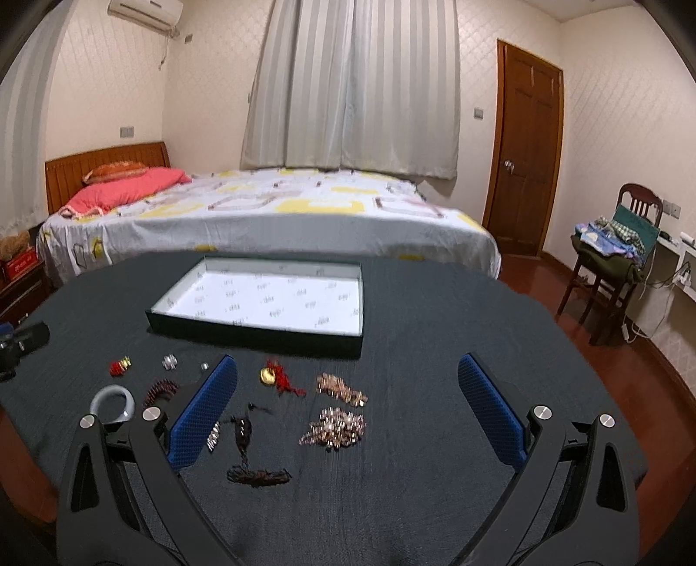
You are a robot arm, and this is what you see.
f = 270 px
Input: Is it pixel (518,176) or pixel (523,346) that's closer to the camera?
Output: pixel (523,346)
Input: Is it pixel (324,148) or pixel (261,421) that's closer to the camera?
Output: pixel (261,421)
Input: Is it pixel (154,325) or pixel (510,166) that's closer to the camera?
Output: pixel (154,325)
